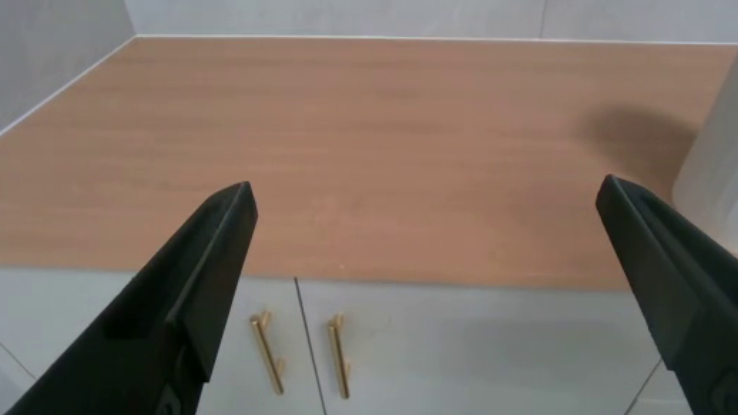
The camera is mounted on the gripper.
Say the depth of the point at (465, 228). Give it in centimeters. roughly 46.3 centimeters
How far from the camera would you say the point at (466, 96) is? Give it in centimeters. roughly 70.4 centimeters
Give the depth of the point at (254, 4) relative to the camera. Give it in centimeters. roughly 88.9 centimeters
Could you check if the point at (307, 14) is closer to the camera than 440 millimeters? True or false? false
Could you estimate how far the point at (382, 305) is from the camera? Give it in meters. roughly 0.469 meters
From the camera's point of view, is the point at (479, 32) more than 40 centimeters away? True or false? true
